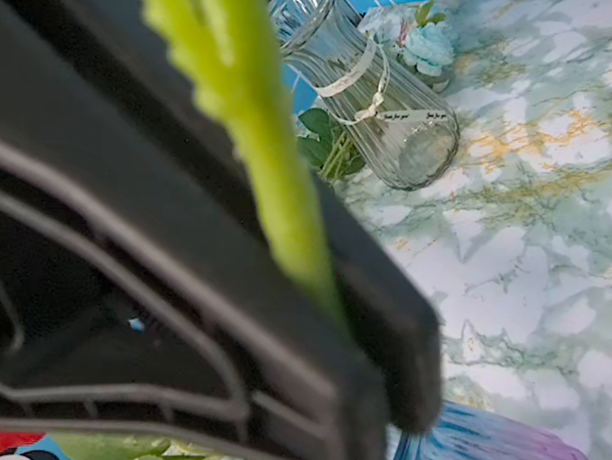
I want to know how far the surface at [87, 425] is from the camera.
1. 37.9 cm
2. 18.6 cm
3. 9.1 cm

3.

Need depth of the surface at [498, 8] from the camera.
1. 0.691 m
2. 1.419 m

1.

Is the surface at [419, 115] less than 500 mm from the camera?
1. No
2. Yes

1.

